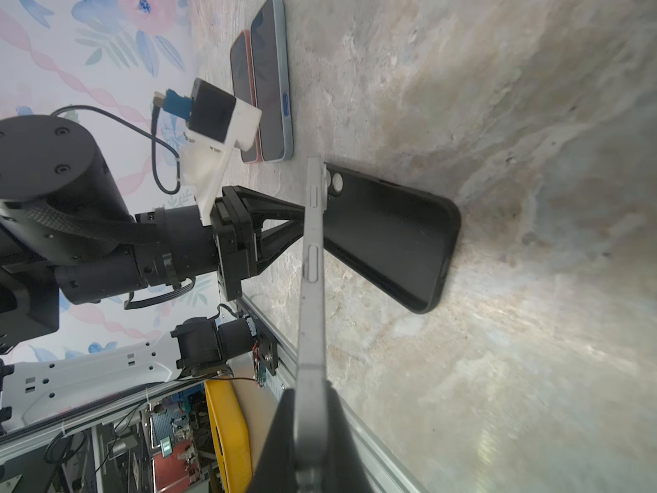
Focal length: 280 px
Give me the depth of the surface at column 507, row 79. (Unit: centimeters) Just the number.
13.5
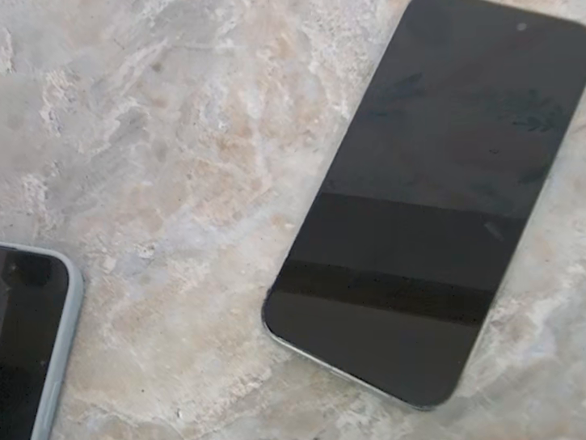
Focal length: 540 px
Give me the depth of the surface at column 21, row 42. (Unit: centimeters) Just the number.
26.3
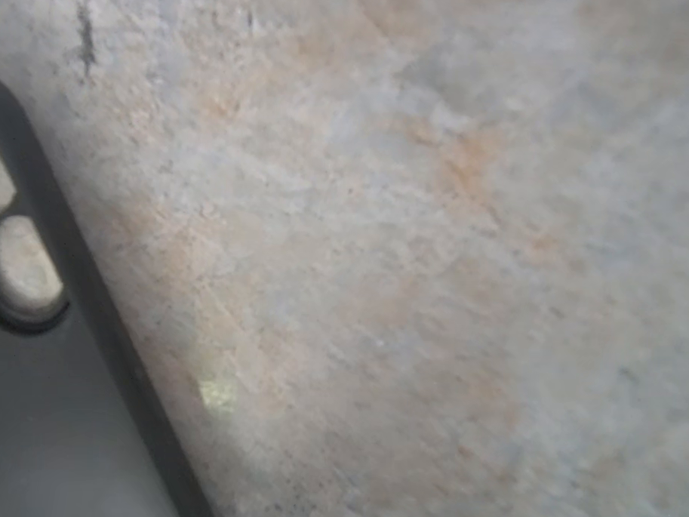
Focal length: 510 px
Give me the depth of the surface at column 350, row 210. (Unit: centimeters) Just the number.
8.2
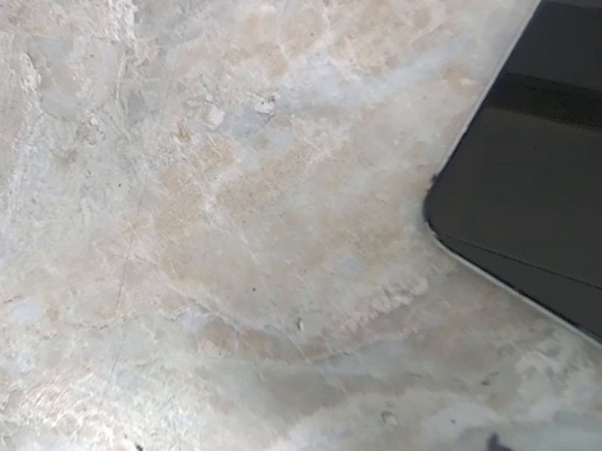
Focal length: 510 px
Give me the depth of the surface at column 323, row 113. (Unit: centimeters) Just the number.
15.6
